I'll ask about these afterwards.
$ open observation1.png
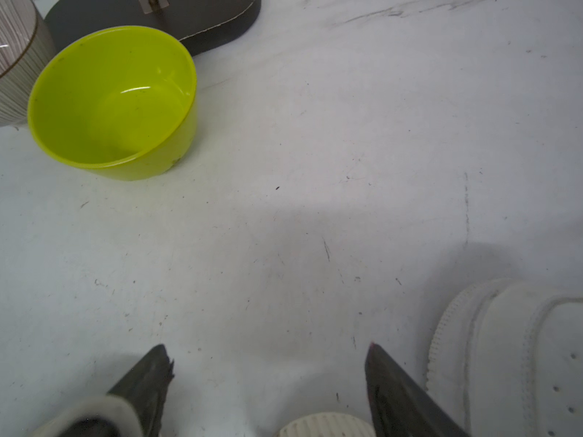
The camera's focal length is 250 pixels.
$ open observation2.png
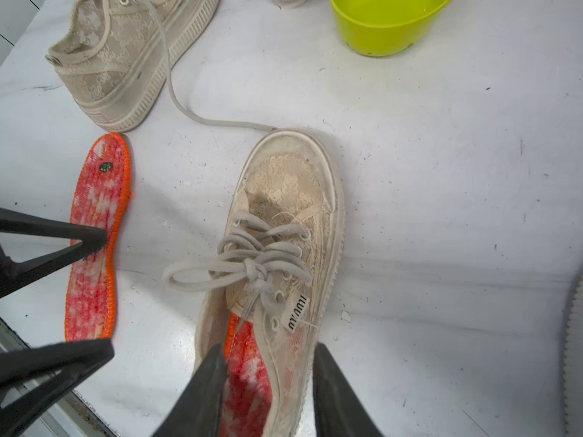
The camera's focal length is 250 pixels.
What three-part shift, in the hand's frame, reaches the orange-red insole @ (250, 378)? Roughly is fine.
1 cm left, 8 cm down and 4 cm forward
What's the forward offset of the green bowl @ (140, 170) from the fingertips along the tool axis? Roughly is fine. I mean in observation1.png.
about 10 cm
